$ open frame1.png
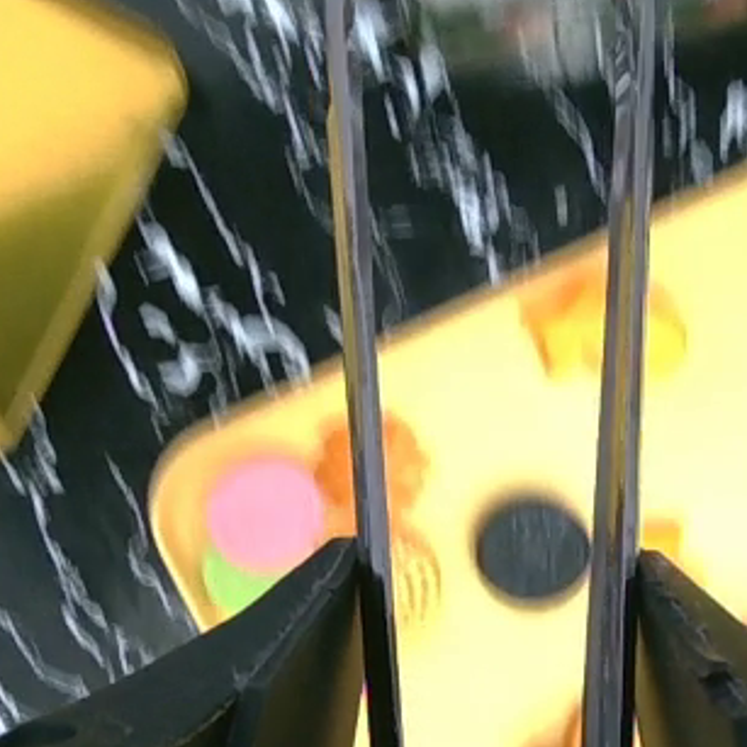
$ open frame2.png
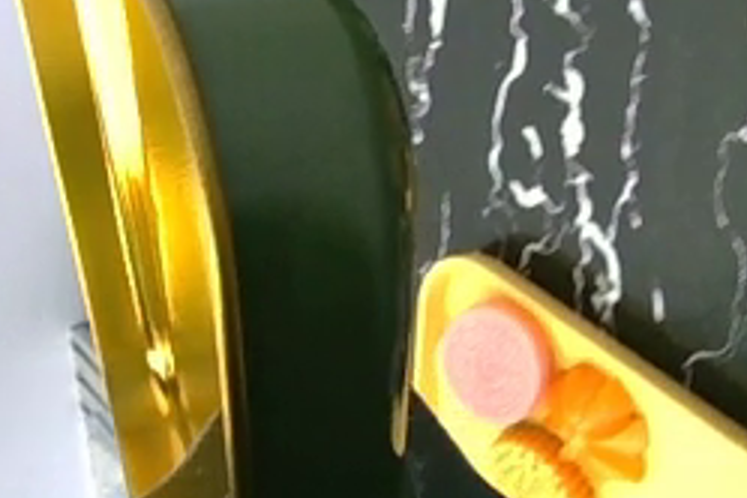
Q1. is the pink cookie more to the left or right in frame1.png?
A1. left

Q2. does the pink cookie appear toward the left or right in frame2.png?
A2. right

